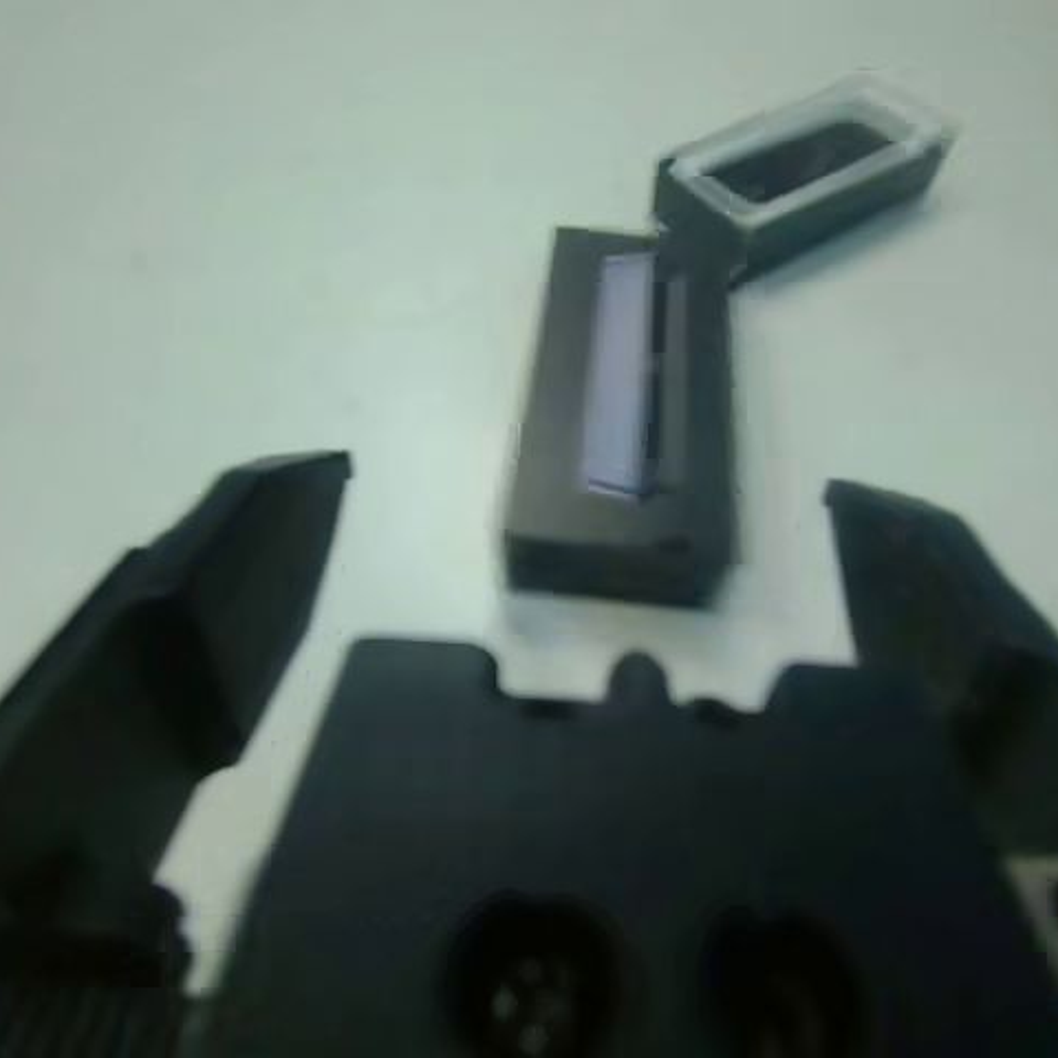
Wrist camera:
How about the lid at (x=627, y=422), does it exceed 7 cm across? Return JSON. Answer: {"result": false}
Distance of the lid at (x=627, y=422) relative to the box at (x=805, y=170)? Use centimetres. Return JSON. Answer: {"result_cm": 13}
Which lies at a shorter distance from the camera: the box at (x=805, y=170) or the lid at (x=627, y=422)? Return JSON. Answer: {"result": "lid"}
